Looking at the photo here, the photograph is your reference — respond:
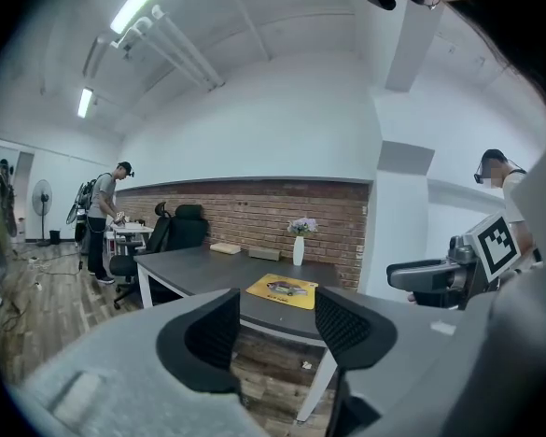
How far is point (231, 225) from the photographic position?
1.38m

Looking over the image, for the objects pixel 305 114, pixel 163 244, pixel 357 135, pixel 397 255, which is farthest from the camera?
pixel 163 244

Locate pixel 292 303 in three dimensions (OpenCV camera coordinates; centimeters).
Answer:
(7.4, 32.7, 49.1)

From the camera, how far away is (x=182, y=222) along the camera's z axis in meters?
1.44

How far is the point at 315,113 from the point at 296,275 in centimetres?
128.5

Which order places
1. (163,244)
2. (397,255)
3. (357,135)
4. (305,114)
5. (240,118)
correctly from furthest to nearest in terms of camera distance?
(163,244) → (240,118) → (305,114) → (357,135) → (397,255)

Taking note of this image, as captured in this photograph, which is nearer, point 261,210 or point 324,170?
point 324,170

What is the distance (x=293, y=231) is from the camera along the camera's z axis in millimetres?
997

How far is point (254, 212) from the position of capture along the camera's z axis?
131.1 centimetres

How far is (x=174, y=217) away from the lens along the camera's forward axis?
1481 mm

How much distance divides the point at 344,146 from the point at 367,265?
91.4 cm

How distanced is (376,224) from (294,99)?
129.1 centimetres

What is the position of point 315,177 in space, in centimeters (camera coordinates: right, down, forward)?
(32.3, -31.6, 104.0)

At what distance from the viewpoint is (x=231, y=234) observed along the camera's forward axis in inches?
54.42

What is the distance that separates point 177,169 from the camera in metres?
1.54

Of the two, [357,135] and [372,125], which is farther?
[357,135]

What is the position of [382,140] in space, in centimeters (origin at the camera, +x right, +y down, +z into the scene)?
(67.3, -48.9, 67.4)

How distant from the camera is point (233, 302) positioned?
0.09 m

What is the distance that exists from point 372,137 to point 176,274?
1.51m

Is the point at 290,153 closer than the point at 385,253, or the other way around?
the point at 385,253

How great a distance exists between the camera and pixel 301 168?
1.05 metres

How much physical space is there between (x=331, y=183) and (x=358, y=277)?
0.81 m

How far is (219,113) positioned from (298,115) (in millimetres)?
950
